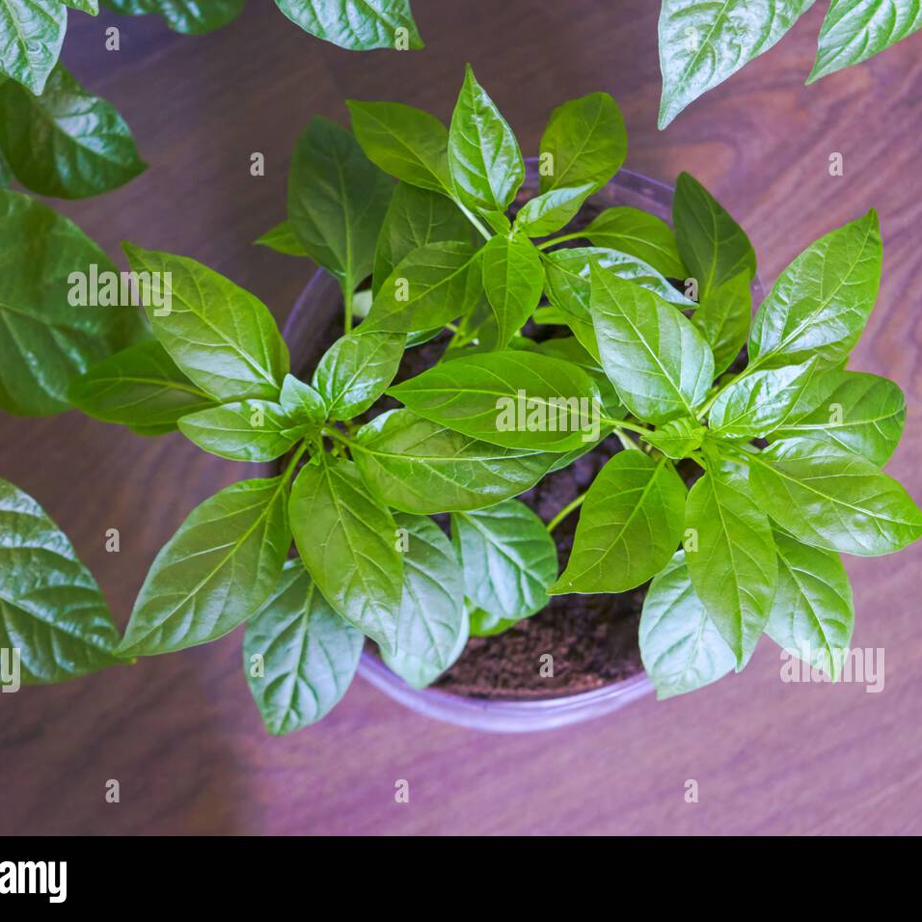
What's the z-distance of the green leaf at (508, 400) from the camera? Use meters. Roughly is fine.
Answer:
about 0.40 m
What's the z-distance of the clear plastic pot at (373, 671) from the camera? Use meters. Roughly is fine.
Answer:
about 0.52 m
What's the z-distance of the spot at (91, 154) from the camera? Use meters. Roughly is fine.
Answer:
about 0.49 m
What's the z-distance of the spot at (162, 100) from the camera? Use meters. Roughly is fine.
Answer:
about 0.56 m
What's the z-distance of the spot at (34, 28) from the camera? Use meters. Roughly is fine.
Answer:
about 0.39 m
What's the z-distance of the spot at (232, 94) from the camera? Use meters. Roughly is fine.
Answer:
about 0.56 m
